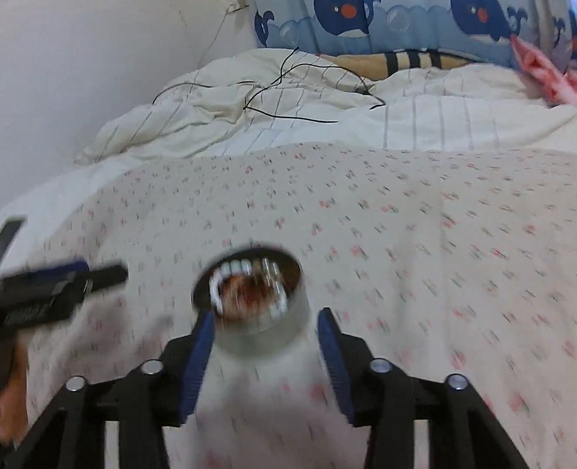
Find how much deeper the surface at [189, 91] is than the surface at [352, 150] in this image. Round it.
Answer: Around 0.25 meters deeper.
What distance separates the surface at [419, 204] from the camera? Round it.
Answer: Looks like 0.29 meters.
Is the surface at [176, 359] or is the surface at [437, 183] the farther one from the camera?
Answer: The surface at [437, 183] is the more distant one.
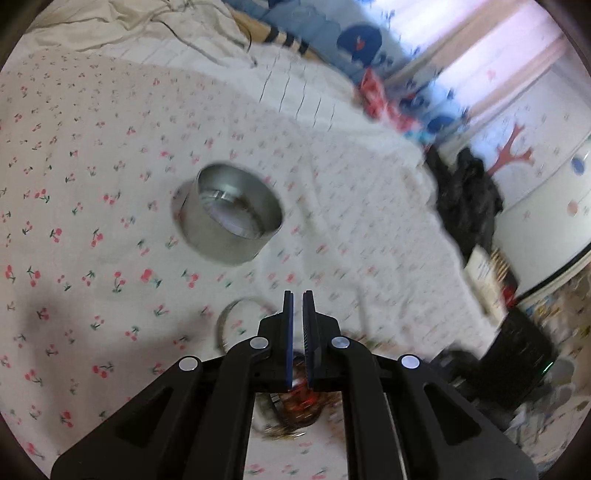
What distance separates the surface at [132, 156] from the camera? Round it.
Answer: Looks like 0.19 meters.
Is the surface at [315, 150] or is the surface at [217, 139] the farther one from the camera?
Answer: The surface at [315, 150] is the more distant one.
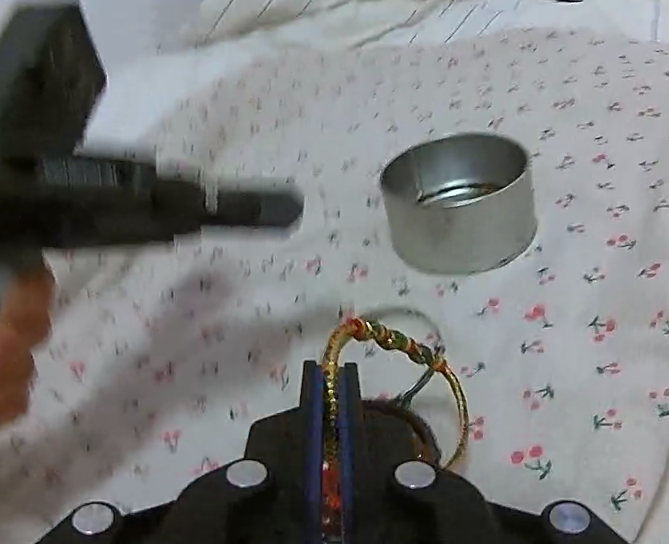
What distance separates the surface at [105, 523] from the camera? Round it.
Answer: Looks like 0.06 meters.
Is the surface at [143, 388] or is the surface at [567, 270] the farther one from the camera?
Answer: The surface at [143, 388] is the more distant one.
